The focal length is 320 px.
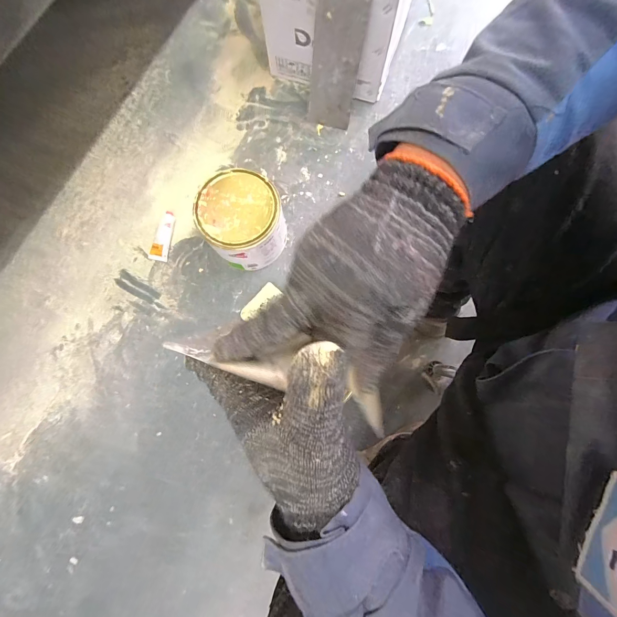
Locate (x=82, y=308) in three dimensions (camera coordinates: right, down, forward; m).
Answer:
(-0.496, -0.001, 0.701)

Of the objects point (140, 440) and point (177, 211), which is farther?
point (177, 211)

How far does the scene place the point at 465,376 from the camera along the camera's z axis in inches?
15.44

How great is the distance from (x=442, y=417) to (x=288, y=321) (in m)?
0.287

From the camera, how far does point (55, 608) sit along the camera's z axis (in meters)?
0.599

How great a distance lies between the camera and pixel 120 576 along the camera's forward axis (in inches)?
23.97

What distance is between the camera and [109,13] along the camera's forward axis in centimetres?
82.8

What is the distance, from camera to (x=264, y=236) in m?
0.588

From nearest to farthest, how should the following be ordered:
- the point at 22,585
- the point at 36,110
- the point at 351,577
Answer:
the point at 351,577, the point at 22,585, the point at 36,110

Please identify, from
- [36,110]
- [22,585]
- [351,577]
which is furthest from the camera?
[36,110]

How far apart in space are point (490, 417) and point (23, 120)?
3.815 ft

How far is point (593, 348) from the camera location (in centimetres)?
20.0

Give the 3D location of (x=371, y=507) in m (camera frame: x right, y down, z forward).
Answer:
(0.036, 0.115, 0.184)

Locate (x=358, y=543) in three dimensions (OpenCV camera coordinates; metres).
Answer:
(0.026, 0.124, 0.168)

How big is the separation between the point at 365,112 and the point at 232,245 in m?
0.477

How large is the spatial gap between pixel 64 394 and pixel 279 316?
0.709 meters

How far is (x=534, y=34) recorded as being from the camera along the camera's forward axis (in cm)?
17.9

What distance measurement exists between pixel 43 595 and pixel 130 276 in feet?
2.070

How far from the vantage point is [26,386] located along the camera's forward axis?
2.218 feet

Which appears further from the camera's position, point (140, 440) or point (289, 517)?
point (140, 440)

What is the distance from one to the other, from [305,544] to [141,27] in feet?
3.946

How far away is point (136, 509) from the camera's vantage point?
0.628m

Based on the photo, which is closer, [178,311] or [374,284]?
[374,284]
